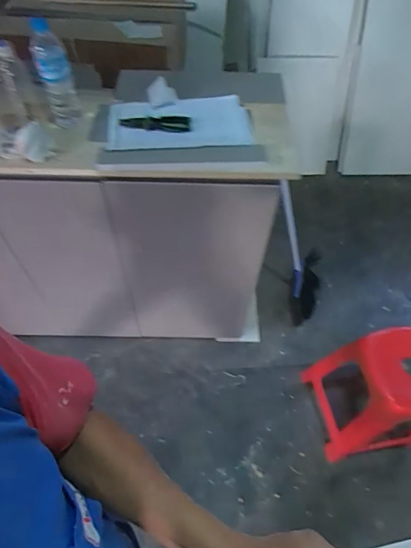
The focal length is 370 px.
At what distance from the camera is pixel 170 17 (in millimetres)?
1494

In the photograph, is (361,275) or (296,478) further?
(361,275)

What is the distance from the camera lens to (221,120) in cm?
90.7

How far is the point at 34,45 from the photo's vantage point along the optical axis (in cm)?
74.2

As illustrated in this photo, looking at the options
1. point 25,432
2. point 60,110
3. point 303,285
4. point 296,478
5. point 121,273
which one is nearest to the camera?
point 25,432

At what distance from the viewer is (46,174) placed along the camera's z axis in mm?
821

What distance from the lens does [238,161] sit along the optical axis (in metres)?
0.815

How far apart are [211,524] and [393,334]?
0.919m

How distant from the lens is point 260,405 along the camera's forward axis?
1.412 meters

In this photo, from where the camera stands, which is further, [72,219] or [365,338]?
[365,338]

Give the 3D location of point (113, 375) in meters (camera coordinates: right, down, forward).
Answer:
(-0.352, 0.388, 1.430)

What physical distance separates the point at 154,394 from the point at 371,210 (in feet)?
4.646

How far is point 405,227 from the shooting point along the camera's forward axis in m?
1.896

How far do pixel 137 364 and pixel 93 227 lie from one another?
2.322 ft

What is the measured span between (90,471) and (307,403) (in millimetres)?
1158

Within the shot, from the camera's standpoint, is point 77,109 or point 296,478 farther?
point 296,478

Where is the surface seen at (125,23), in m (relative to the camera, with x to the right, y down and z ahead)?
(-0.303, -0.951, 1.421)

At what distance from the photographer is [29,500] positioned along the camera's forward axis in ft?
0.786

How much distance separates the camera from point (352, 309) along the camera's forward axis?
66.63 inches

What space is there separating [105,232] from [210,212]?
27.4 centimetres

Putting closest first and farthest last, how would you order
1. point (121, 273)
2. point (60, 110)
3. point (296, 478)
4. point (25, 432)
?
point (25, 432) < point (60, 110) < point (121, 273) < point (296, 478)

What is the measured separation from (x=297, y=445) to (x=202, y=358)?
46.8 cm

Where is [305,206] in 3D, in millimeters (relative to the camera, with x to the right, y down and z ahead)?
(519, -351, 1952)
